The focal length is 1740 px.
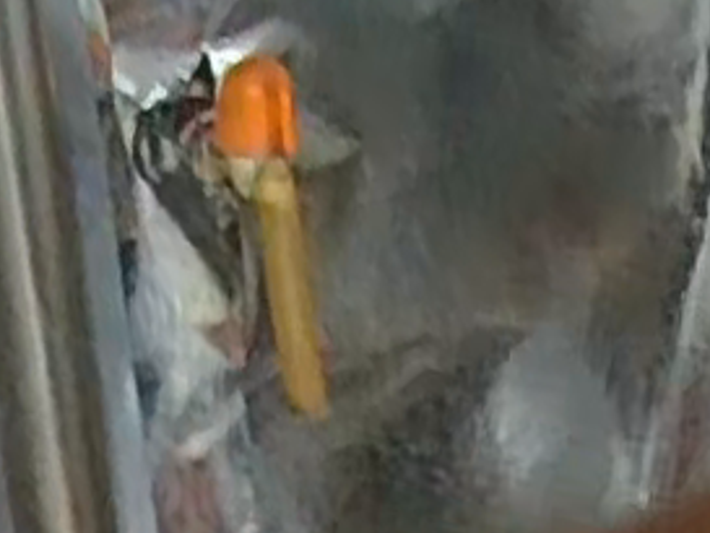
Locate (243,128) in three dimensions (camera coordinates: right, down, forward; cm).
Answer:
(-5.3, -6.5, 81.5)

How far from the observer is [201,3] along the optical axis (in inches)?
36.03

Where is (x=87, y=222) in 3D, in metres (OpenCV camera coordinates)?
(-0.141, -0.023, 0.906)

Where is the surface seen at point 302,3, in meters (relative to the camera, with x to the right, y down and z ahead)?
(-0.032, -0.160, 1.052)

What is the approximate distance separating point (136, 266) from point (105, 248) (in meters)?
0.021

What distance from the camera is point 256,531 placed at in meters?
1.000

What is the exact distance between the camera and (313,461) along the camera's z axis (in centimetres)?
100.1

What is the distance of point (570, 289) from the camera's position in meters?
1.201

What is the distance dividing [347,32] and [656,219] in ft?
0.806

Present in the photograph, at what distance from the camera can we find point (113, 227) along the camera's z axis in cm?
91.3

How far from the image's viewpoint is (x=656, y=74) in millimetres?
1136

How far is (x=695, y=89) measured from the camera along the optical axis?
1.101 m

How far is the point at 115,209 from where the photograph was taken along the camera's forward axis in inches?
35.82

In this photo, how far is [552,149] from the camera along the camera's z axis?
1.155 metres
